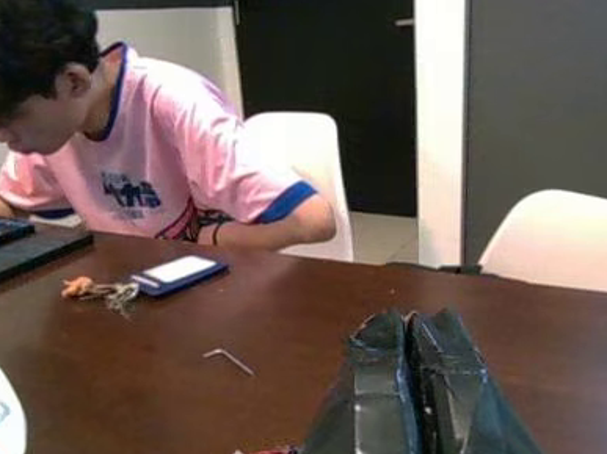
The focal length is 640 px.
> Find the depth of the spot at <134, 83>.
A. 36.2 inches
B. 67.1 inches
A.
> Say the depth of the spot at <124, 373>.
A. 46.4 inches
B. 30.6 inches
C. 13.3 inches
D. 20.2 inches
D.
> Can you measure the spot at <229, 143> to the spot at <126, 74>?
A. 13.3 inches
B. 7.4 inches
B.
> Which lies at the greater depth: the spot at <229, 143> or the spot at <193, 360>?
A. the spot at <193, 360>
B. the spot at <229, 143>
B.
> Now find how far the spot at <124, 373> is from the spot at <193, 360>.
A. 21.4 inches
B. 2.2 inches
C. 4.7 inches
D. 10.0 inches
B.
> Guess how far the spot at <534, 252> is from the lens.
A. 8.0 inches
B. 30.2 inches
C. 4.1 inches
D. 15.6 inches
B.
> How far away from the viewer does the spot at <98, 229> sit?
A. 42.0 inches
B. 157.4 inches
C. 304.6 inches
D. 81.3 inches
A.
